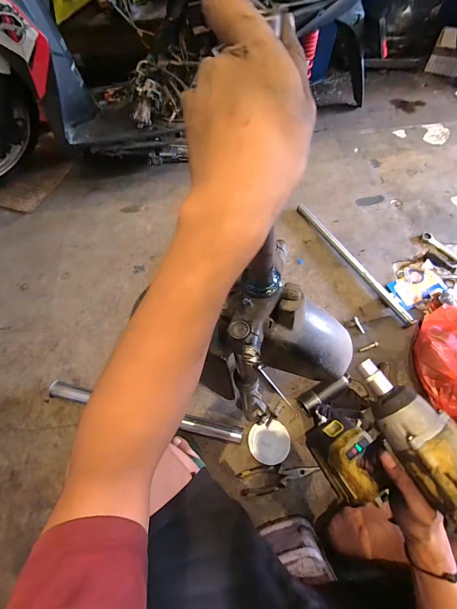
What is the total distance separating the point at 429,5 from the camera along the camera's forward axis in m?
1.587

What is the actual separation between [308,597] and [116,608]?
34.8 cm

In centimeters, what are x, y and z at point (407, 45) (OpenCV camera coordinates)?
(98.9, -143.0, 155.5)

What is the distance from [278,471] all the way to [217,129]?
72.6 cm

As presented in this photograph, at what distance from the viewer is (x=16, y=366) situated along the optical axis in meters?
0.864

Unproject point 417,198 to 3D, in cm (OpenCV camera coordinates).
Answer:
(70.1, -39.3, 104.7)

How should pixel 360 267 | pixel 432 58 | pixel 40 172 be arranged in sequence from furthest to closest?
pixel 432 58
pixel 40 172
pixel 360 267

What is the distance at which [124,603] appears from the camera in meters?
0.183

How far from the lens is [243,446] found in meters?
0.703

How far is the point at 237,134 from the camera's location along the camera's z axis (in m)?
0.160

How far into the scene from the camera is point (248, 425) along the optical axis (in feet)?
2.372

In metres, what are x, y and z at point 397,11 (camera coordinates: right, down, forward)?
(0.894, -1.550, 1.487)

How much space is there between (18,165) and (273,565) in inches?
61.32

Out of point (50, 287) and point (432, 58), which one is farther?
point (432, 58)

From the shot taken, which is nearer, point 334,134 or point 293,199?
point 293,199

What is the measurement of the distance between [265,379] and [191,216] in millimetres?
659

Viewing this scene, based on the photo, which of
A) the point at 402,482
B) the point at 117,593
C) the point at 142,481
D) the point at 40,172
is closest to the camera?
the point at 117,593

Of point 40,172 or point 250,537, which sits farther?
point 40,172

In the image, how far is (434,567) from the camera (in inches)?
11.88

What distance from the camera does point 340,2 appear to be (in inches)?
33.80

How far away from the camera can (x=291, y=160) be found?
0.550 ft

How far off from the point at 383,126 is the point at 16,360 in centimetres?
167.9
